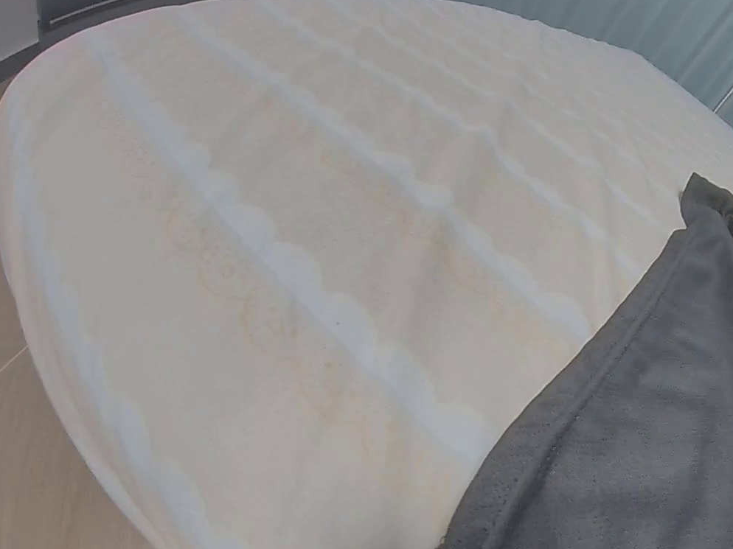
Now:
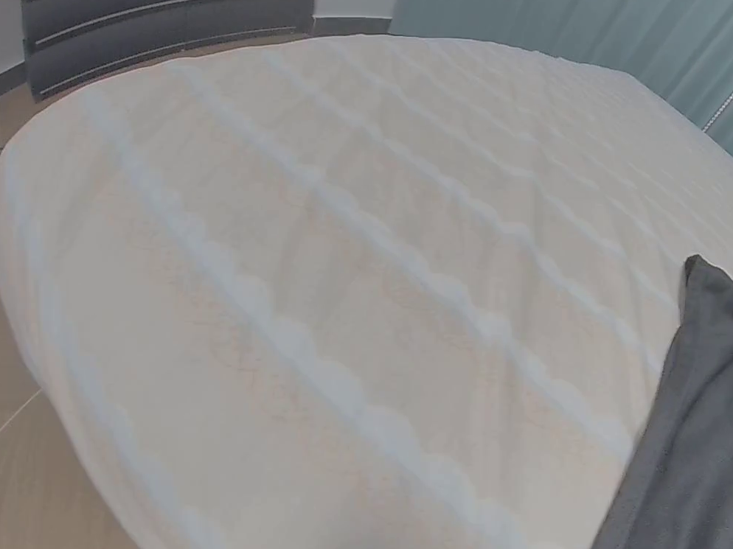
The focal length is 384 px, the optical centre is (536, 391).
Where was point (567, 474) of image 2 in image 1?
[499, 339]
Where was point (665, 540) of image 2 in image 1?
[624, 432]
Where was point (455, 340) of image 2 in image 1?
[387, 201]
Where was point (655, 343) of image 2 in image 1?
[629, 246]
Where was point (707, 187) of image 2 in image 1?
[707, 149]
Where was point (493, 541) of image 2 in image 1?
[388, 391]
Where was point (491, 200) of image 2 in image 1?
[457, 108]
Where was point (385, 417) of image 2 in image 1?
[290, 254]
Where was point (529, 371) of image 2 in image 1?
[468, 238]
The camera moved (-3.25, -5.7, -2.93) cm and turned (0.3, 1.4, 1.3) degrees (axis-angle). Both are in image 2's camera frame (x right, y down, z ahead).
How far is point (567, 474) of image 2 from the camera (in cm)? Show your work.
Match in image 1: (499, 339)
Lens distortion: small
With the camera's turn undone = (499, 339) rotated by (-0.3, -1.4, -1.3) degrees = (488, 342)
Disparity in y = 342 - 474 = -132 px
Pixels from centre = 342 - 391 = -49 px
Depth = (focal length · move down - pixels from centre · move ahead) / disparity = (384 · (-5.7) - (-49) · (-2.93)) / (-132) = (-2188.8 - 143.57) / (-132) = -2332.37 / (-132) = 17.7 cm
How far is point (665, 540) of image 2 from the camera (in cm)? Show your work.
Match in image 1: (624, 432)
Lens distortion: too large to triangulate
Depth ≈ 17.5 cm
